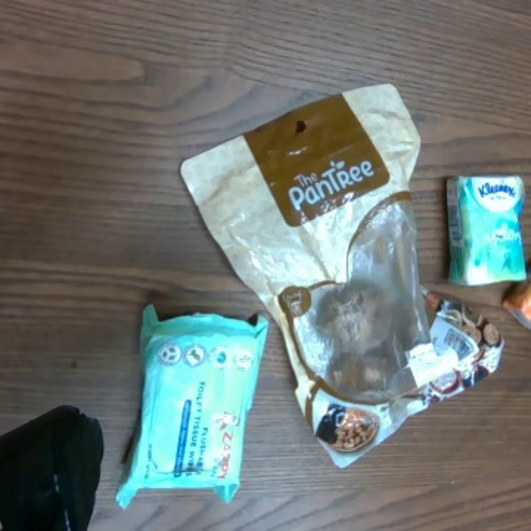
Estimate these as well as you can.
(1) is it lined up with the tan PanTree snack bag @ (300, 192) within 0.8 centimeters or not
True or false?
Solution: False
(2) Euclidean distance, fingertips → the teal wipes pack @ (202, 348)?
Solution: Approx. 21.1 centimeters
(3) How far does the arm still need to advance before the fingertips are even with the tan PanTree snack bag @ (300, 192)?
Solution: Approx. 20.5 centimeters
